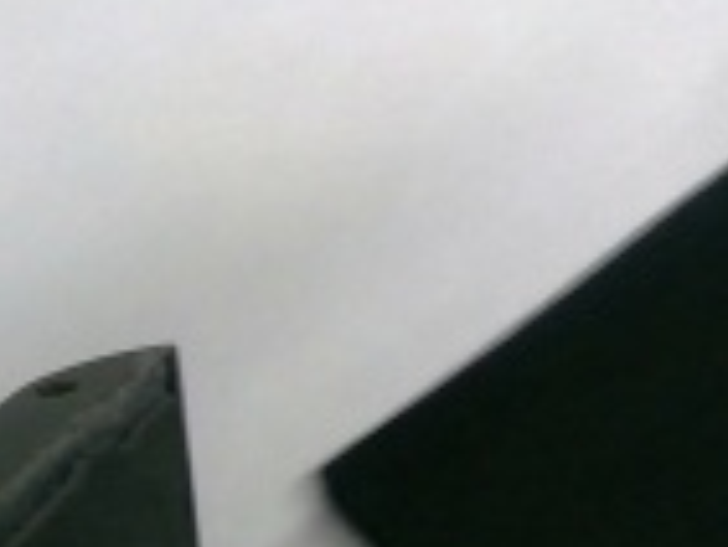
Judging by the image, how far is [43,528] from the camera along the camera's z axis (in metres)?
0.075

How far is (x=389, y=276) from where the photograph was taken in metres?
0.139

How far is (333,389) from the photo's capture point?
0.426ft

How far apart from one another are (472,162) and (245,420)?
47 millimetres

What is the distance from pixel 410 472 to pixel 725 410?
0.039m

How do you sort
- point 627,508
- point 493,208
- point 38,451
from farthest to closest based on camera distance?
point 493,208 → point 627,508 → point 38,451

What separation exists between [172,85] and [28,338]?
3.9cm

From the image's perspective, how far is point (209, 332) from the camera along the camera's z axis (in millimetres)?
133

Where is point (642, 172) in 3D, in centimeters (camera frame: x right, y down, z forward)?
(3.8, -1.4, 15.1)

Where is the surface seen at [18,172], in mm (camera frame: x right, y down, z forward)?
(-39, -12, 142)

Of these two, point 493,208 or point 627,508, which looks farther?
point 493,208

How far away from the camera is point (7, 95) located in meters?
0.149

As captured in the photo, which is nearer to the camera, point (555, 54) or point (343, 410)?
point (343, 410)

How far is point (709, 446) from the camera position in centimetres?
12.6

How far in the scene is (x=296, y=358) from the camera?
0.432ft

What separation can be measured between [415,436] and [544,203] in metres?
0.039

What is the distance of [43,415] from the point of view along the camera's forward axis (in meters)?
0.086

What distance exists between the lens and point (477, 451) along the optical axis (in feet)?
0.407

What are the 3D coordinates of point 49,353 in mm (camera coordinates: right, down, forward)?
(-33, 9, 130)

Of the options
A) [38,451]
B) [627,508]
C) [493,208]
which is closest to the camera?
[38,451]

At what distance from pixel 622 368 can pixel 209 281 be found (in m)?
0.049

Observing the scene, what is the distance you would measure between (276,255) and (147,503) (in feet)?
0.179

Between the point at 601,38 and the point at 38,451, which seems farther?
the point at 601,38
